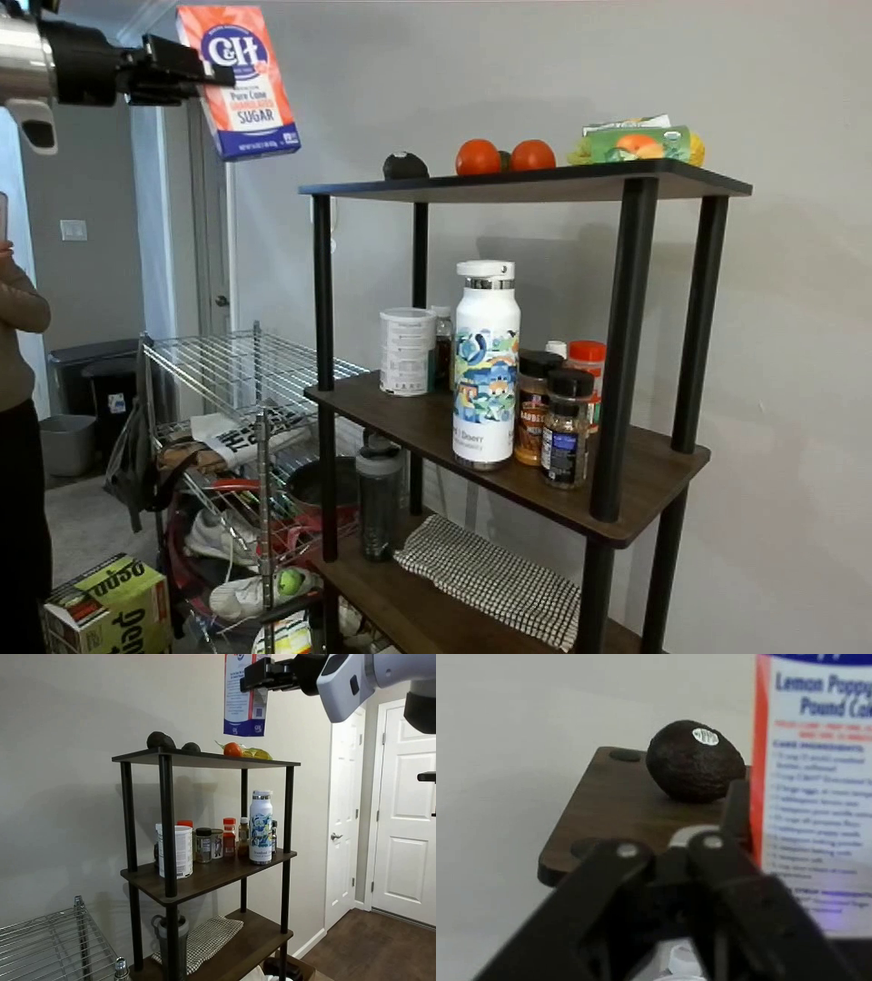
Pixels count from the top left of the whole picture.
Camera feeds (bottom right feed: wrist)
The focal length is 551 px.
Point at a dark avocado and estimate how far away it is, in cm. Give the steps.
Position in the image: (694, 763)
Edge pixels: (663, 791), (722, 734)
Size in the image = √((722 - 663)² + (791 - 734)²) = 82 px
Actual size ≈ 6.9 cm
Depth = focal length × actual size / size in the image = 551 × 6.9 / 82 = 46.4 cm
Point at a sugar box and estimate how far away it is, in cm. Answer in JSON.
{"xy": [845, 730], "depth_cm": 12.0}
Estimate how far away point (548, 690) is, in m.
0.695
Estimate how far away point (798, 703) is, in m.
0.118
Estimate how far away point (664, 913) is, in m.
0.117
